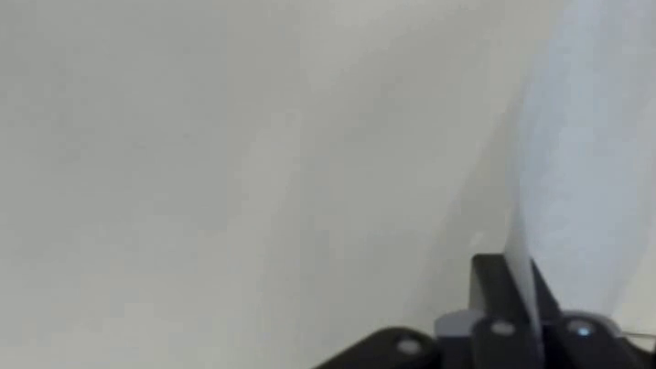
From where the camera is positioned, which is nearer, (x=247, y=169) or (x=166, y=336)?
(x=247, y=169)

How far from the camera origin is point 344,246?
0.291 meters

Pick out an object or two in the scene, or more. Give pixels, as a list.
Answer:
- sheet (601,140)

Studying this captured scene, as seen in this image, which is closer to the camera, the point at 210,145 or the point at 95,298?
the point at 210,145

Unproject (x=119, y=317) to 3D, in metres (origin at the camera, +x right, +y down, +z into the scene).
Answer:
(-0.084, 0.054, 0.276)

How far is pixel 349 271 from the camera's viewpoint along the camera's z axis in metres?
0.299

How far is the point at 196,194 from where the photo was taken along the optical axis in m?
0.256

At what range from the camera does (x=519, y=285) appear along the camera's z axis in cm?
14.4

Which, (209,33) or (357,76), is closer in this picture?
(209,33)

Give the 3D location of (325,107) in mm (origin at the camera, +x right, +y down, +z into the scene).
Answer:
(-1, -28, 252)

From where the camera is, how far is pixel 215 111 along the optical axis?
0.790 ft

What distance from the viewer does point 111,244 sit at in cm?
25.7

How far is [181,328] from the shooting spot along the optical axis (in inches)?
11.37

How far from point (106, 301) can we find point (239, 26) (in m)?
0.122

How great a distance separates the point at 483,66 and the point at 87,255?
16.7 cm

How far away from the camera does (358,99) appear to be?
254mm

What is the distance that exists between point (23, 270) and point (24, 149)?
5.0 centimetres

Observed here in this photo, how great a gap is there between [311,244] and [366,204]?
2.9 centimetres
